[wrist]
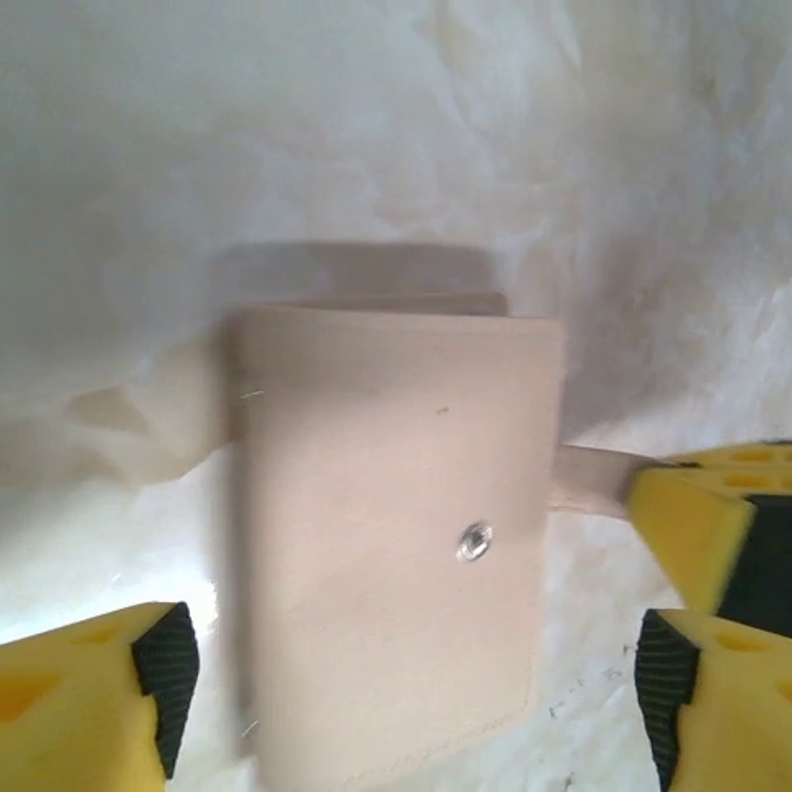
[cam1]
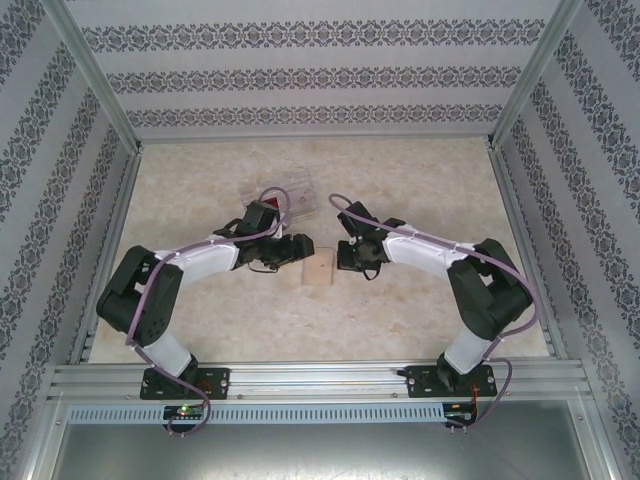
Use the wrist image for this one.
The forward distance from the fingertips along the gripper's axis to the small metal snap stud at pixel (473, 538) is 2.1 inches.
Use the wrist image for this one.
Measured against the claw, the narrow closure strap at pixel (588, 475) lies right.
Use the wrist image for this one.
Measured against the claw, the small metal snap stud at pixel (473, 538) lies right.
